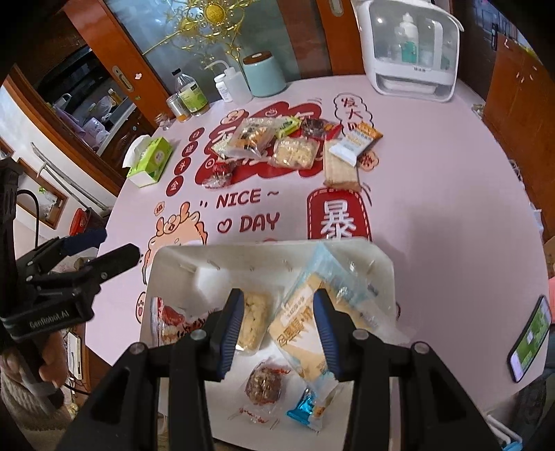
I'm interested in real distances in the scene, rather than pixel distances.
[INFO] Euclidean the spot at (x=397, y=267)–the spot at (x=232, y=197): 31.2 cm
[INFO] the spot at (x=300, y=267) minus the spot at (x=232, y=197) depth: -10.5 cm
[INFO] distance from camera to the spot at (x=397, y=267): 26.3 cm
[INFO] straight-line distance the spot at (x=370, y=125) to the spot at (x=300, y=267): 34.8 cm
